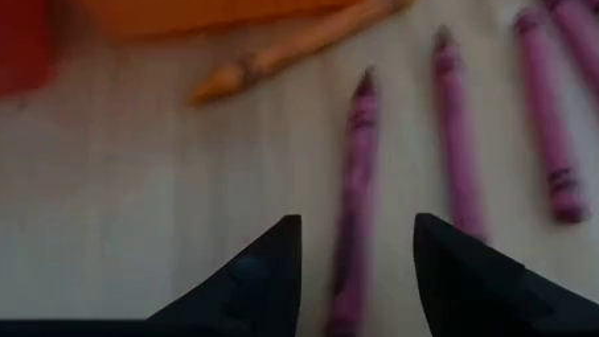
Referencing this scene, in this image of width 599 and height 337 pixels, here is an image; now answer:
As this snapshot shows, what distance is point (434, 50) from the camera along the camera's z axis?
0.15m

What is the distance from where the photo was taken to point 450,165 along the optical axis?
0.430ft

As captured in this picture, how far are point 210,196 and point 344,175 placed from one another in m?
0.04

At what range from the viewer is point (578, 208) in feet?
0.40

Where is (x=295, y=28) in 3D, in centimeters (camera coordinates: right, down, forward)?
(-0.1, -5.1, 15.4)

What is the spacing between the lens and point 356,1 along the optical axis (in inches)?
5.77

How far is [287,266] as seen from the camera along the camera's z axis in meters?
0.08

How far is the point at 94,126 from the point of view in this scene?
0.451ft

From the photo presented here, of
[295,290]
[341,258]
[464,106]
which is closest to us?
[295,290]

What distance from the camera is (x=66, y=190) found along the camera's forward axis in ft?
0.42

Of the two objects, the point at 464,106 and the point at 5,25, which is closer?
the point at 5,25

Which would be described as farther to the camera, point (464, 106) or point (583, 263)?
point (464, 106)

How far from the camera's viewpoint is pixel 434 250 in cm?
8.8

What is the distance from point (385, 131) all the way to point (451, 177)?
2.5 cm

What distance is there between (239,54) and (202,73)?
1.4 cm

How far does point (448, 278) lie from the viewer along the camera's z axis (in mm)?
81

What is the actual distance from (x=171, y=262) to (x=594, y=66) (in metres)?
0.15

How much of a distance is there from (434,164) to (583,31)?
84 mm

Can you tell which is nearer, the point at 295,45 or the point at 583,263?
the point at 583,263

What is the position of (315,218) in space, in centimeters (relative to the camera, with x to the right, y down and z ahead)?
(0.5, 1.5, 12.5)

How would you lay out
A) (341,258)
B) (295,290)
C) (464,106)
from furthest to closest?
(464,106), (341,258), (295,290)

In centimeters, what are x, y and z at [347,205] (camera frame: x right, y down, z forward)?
(1.4, 1.1, 12.6)

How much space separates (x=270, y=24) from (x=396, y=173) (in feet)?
0.23
